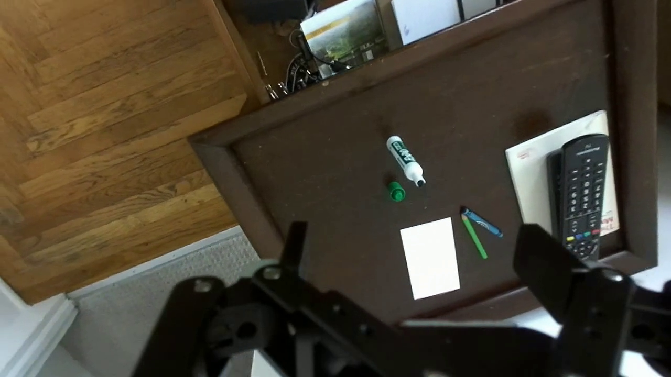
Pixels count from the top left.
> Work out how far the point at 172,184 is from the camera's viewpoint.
About 119.1 centimetres.
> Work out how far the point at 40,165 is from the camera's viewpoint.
About 113.0 centimetres.
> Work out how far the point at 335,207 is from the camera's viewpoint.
About 49.5 centimetres.
